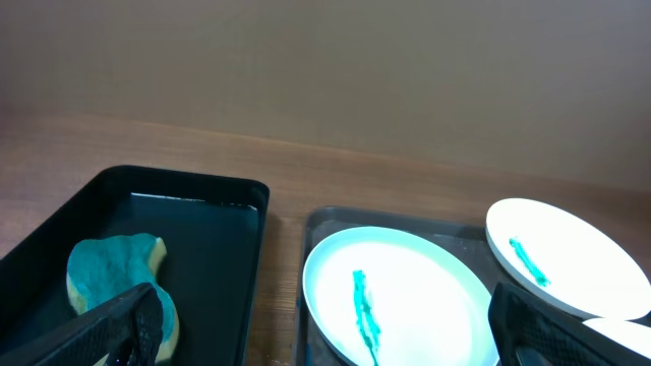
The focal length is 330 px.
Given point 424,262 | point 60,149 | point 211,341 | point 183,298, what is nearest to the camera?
point 211,341

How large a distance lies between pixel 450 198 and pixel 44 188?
0.549 m

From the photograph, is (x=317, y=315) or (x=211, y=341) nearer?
(x=211, y=341)

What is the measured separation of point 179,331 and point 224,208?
0.166 m

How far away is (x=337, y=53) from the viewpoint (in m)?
0.534

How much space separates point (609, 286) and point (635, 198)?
1.428 feet

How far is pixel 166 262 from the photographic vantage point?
313 mm

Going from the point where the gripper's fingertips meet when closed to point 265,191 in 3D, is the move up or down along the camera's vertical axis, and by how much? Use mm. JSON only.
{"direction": "up", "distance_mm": 25}

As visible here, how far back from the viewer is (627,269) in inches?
15.48

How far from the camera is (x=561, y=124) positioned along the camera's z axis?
625 mm

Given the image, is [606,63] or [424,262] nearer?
[424,262]

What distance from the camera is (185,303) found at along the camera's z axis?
0.917ft

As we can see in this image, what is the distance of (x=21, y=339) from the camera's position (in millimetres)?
233

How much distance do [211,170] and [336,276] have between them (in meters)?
0.253

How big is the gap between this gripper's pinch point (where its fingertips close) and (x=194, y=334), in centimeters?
20.9

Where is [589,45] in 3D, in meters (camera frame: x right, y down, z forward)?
(0.444, -0.234, 0.550)

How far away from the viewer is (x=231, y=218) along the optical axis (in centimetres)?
38.7

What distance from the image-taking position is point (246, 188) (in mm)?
393

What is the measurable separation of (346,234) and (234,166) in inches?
8.80

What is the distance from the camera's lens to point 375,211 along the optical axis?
0.431 meters

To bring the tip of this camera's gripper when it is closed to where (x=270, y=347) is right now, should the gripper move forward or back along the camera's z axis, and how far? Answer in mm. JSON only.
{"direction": "forward", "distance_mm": 167}

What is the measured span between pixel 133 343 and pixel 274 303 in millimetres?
226

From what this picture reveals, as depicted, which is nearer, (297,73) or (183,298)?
(183,298)

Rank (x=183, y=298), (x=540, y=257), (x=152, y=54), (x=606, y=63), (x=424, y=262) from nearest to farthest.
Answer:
1. (x=183, y=298)
2. (x=424, y=262)
3. (x=540, y=257)
4. (x=152, y=54)
5. (x=606, y=63)

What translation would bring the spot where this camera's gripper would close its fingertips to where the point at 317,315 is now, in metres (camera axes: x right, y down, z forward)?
(-0.006, 0.081, 0.191)

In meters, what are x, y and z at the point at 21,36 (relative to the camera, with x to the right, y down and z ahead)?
(-0.458, -0.223, 0.493)

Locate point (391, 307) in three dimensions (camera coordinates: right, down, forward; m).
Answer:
(0.062, 0.118, 0.315)
